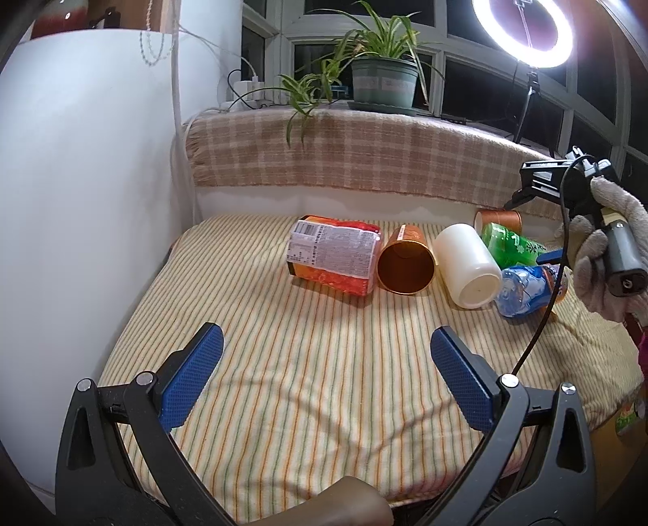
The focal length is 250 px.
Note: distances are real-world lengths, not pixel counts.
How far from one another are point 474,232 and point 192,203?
507 mm

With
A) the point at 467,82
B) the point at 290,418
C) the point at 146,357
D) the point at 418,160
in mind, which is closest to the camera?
the point at 290,418

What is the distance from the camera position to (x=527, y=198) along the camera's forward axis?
0.218 m

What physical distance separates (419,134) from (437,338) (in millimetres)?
362

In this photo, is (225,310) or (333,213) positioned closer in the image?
(225,310)

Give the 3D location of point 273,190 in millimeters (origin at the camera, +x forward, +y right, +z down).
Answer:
(442, -94, -122)

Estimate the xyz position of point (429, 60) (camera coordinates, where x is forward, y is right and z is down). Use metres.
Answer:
(0.797, 0.477, -0.895)

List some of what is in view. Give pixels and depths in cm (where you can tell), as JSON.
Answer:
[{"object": "checked backrest", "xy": [364, 153], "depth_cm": 38.1}, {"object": "foil packet", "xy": [333, 254], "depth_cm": 26.2}, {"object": "orange cup", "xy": [407, 263], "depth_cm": 33.4}, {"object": "ring light", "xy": [522, 28]}, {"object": "white wall", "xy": [81, 202]}, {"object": "white cup", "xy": [465, 268], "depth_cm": 25.2}]

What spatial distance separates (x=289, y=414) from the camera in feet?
0.586

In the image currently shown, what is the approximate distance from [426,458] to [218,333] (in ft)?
0.612

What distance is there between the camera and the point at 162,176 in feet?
1.197

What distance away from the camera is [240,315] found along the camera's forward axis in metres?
0.266

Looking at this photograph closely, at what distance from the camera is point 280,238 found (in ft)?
1.306

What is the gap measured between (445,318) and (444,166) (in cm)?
26.0

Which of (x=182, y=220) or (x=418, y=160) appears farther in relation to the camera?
(x=182, y=220)

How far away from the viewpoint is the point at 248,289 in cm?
30.1

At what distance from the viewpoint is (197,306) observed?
0.898ft

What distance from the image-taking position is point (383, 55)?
0.353 m
